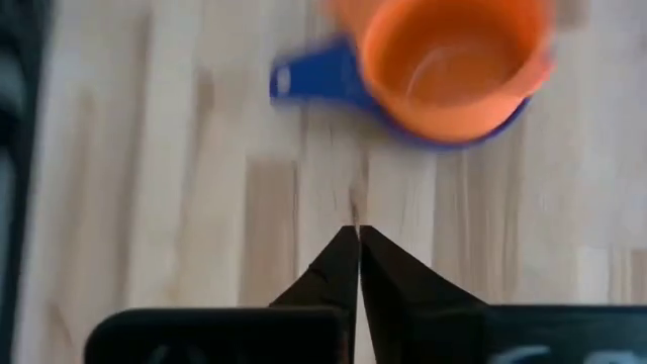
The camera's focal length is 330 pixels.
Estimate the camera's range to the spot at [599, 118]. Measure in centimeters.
20.7cm
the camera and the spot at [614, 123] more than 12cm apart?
Yes
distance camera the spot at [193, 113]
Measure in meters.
0.252m
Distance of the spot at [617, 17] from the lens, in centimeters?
20.9cm
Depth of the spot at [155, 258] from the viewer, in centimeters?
24.9cm
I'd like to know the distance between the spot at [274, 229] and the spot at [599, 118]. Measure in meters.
0.226m
